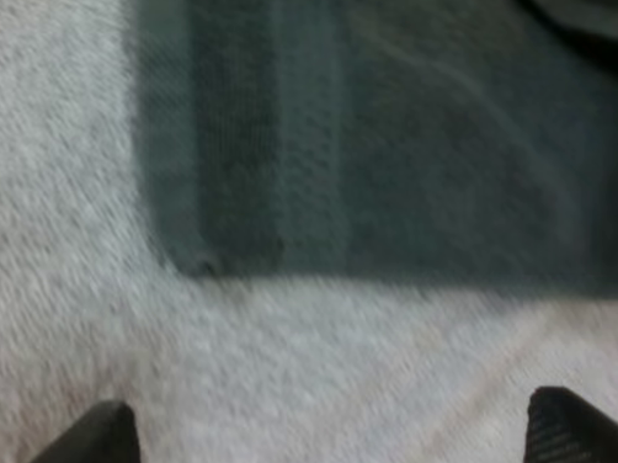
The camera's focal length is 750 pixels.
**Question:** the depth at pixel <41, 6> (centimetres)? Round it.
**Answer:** around 23 centimetres

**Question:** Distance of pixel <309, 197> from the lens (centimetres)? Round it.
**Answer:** around 26 centimetres

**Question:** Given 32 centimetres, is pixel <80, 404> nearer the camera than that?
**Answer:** yep

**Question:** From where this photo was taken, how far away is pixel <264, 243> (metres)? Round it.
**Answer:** around 0.25 metres

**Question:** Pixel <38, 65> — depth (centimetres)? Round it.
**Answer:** around 23 centimetres

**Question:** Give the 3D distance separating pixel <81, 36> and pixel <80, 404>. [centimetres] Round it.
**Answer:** around 11 centimetres

